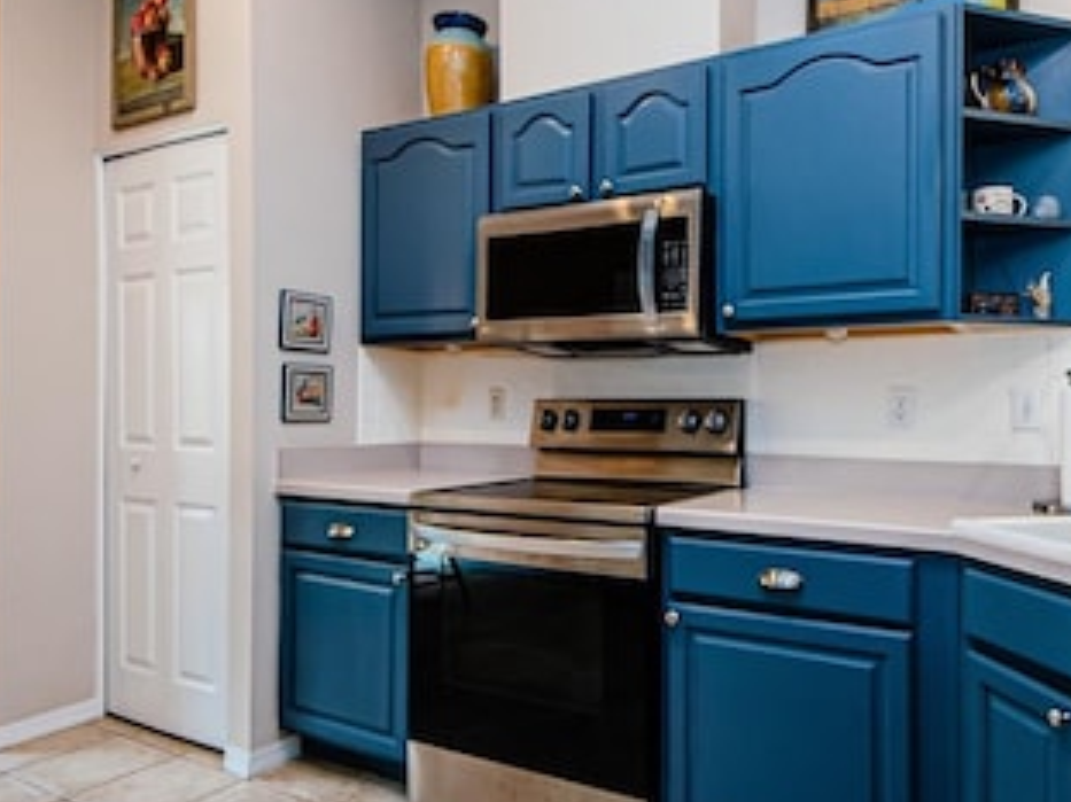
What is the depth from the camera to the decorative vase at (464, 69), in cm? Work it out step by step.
Edges: (459, 10), (459, 112)
Physical size across the view: about 34.7 cm
Apparent size = 112 - 10 = 102 px
Focal length: about 860 px
Distance from the camera = focal length * physical size / apparent size = 860 * 34.7 / 102 = 292.6 cm
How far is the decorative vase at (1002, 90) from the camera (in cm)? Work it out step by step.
Edges: (965, 88), (1036, 89)
Physical size across the view: about 17.7 cm
Apparent size = sqrt((1036 - 965)^2 + (89 - 88)^2) = 71 px
Distance from the camera = focal length * physical size / apparent size = 860 * 17.7 / 71 = 214.4 cm
